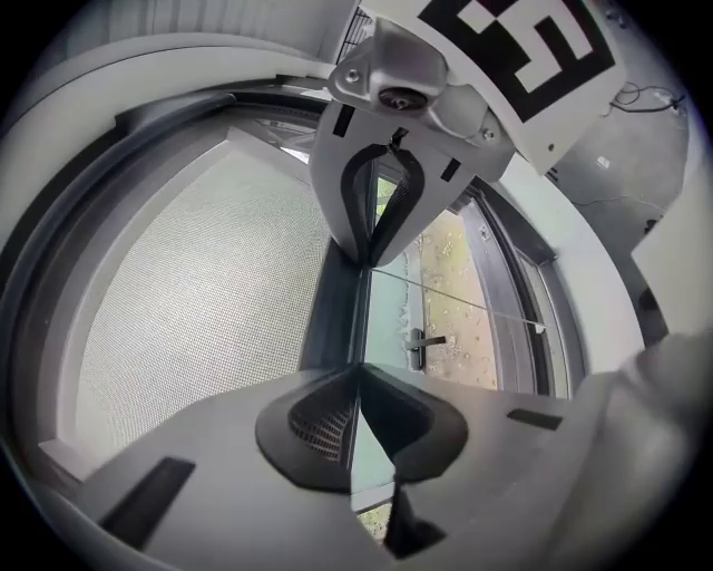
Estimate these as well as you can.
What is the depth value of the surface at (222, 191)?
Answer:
30 cm
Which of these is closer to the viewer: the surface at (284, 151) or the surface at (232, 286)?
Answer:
The surface at (232, 286)
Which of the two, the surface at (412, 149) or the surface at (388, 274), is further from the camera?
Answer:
The surface at (388, 274)
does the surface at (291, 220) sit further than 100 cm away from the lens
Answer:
No
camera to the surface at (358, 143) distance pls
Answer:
7 cm
